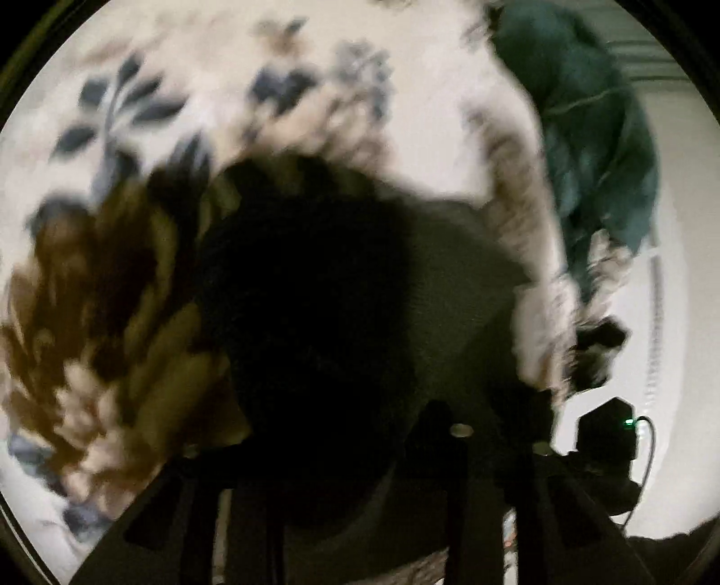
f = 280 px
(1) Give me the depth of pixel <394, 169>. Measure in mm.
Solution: 183 mm, roughly.
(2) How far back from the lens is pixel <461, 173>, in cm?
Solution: About 23.3 cm.
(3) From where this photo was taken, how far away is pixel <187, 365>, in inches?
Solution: Approximately 4.1 in.
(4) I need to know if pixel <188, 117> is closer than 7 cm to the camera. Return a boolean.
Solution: false
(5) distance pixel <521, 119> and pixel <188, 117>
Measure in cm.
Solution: Just about 49.9 cm.
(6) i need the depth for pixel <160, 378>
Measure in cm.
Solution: Its depth is about 9.6 cm.
